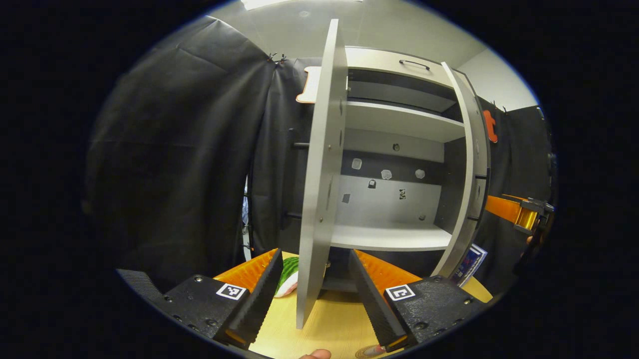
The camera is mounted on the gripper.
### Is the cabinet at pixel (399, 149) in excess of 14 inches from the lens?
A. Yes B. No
A.

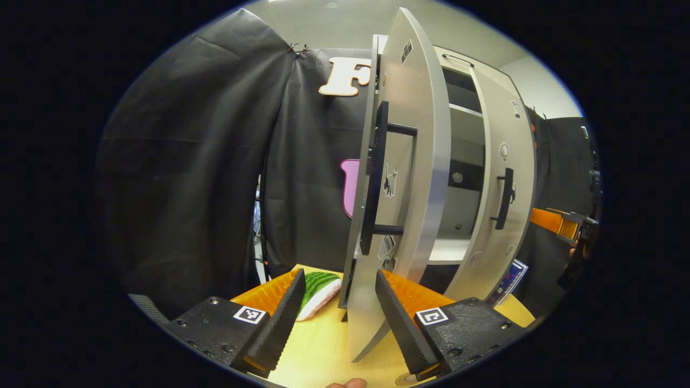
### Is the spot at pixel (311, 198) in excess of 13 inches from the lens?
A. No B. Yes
B.

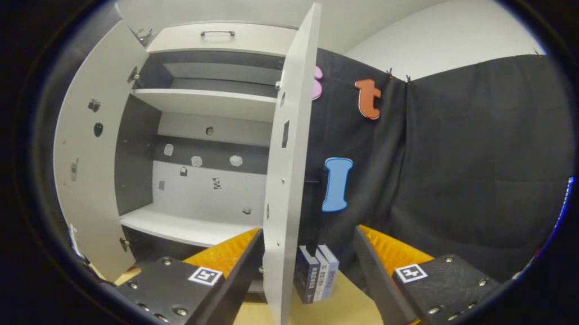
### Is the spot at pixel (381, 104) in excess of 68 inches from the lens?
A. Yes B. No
B.

